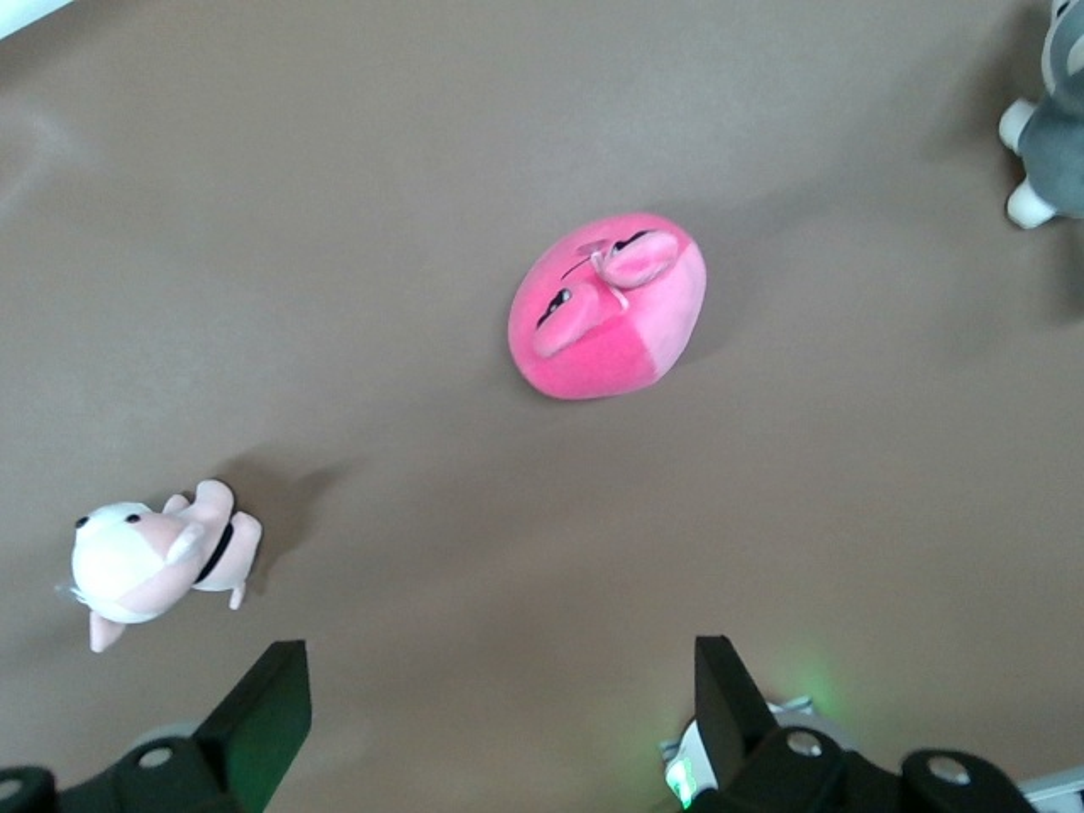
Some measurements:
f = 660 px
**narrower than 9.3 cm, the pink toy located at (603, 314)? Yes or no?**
No.

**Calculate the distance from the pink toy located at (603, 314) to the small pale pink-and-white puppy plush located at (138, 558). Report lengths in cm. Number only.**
47.8

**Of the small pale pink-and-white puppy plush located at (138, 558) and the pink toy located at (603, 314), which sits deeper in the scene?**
small pale pink-and-white puppy plush

